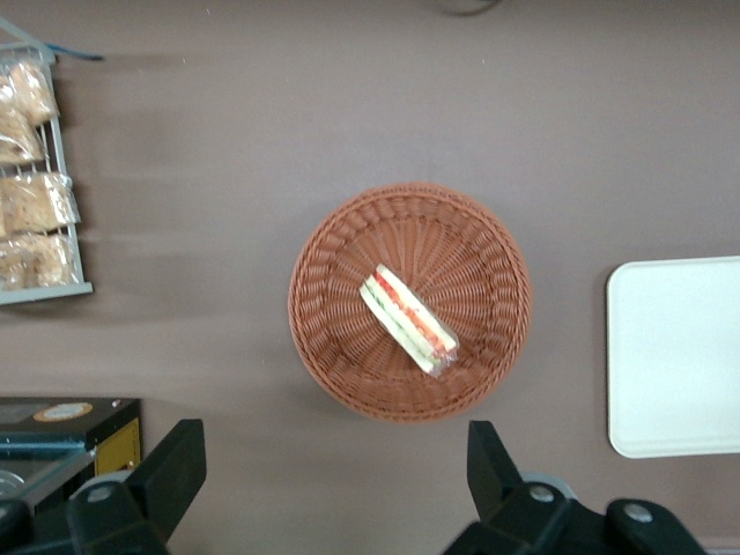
Question: Scanning the camera image from right to left, does the sandwich seen at (408, 319) show up earlier than the gripper?
Options: no | yes
Answer: yes

Question: As the wrist camera sees it, which direction, right or left, takes the gripper away from contact with the sandwich seen at (408, 319)?
Options: left | right
Answer: left

